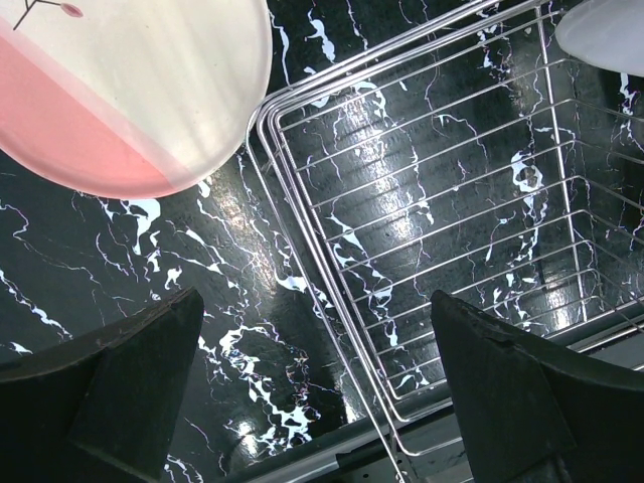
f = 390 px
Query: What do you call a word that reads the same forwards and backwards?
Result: A palindrome
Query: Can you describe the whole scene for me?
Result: The camera looks down on a dark surface with white marbled veins, where a silver wire rack stands on the right. A round pink and cream plate-like item is in the upper left, and part of a pale, smooth object shows at the upper right. Two dark gripper fingers reach in from the bottom.
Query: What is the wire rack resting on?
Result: The wire rack is on the dark, white-veined surface.
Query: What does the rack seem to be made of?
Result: Shiny metal wire
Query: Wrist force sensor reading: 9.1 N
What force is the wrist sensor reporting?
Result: The wrist sensor is reporting 9.1 N.
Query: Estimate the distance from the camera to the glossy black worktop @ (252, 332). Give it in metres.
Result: 0.355 m
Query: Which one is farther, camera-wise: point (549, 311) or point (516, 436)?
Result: Point (549, 311)
